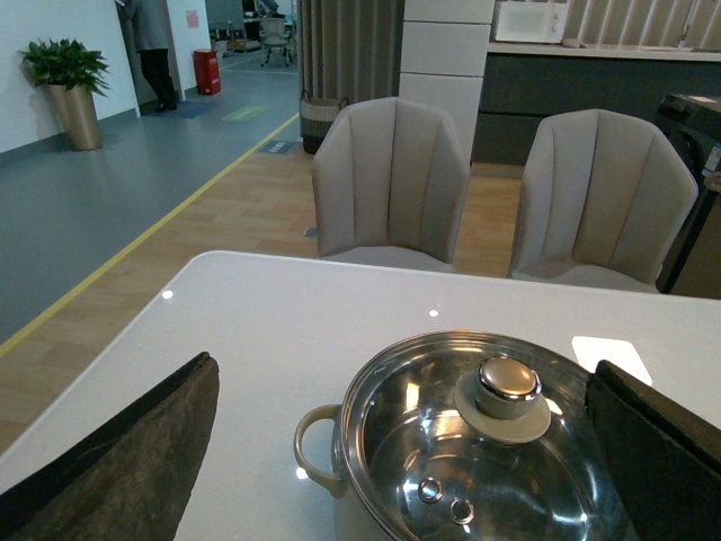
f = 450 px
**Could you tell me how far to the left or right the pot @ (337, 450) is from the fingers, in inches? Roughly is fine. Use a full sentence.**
The lateral offset of the pot @ (337, 450) from the gripper fingertips is 1 in left.

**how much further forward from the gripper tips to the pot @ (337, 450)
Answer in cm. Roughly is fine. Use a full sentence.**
The pot @ (337, 450) lies ahead of the gripper tips, along the gripper axis, by 15 cm.

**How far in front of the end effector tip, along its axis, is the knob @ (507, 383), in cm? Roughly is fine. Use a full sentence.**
The forward distance from the fingertips along the gripper's axis to the knob @ (507, 383) is 16 cm.

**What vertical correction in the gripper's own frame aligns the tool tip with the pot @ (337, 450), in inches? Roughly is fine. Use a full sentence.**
The gripper's vertical error to the pot @ (337, 450), expressed in its own frame, is 9 in down.

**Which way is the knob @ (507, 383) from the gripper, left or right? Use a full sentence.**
To center on the knob @ (507, 383), the arm must translate right.

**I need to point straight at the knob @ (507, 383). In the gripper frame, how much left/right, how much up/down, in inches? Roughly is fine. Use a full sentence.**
In gripper coordinates, pointing the fingers straight at the knob @ (507, 383) calls for a shift of 4 in right and 6 in down.

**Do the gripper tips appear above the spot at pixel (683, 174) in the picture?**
No.

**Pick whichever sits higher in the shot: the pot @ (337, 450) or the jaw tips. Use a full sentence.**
In the shot, the jaw tips appear higher than the pot @ (337, 450).

